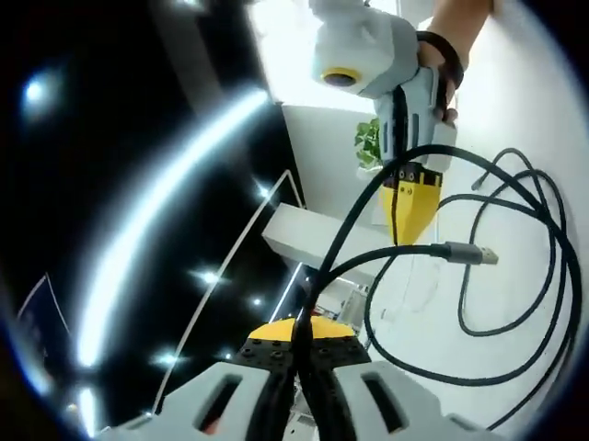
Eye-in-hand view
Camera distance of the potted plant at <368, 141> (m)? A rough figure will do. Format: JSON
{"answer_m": 0.8}
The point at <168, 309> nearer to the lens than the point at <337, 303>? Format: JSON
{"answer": true}
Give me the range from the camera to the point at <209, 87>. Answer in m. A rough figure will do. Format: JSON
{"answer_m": 1.7}
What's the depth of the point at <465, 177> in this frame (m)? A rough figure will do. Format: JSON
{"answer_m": 0.2}
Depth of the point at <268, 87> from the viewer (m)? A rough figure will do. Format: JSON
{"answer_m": 2.4}
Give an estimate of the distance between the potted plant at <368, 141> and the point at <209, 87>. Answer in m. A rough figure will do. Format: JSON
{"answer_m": 2.1}
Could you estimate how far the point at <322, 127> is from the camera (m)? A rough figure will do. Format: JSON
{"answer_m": 2.6}
